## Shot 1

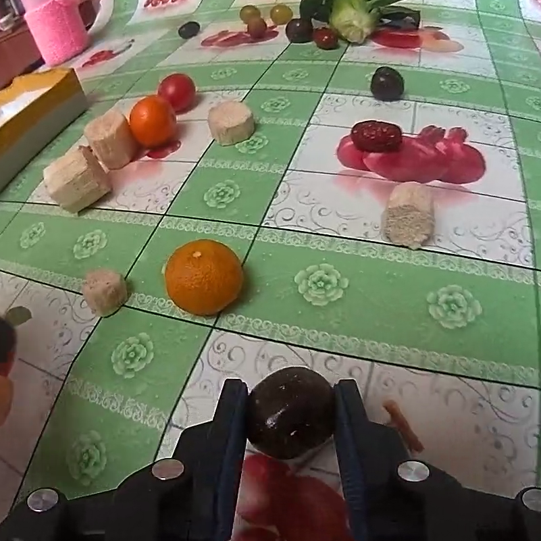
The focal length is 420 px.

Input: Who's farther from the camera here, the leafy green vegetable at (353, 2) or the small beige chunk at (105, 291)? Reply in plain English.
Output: When the leafy green vegetable at (353, 2) and the small beige chunk at (105, 291) are compared by camera distance, the farther is the leafy green vegetable.
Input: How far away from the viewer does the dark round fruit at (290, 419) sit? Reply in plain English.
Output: The image puts the dark round fruit at (290, 419) at a depth of 0.107 m.
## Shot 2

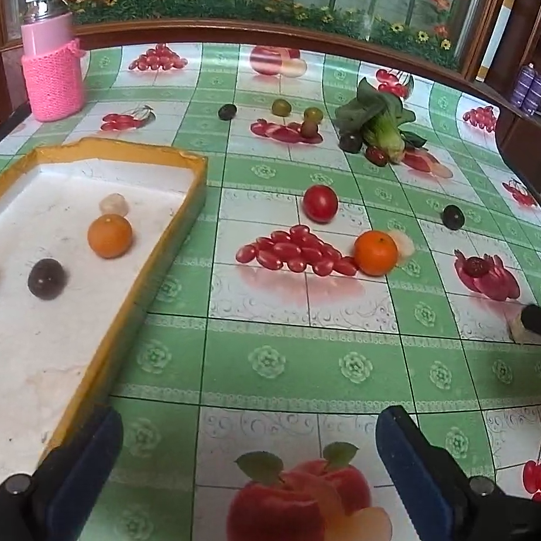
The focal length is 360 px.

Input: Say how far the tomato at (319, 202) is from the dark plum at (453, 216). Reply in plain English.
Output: The straight-line distance between the tomato at (319, 202) and the dark plum at (453, 216) is 0.156 m.
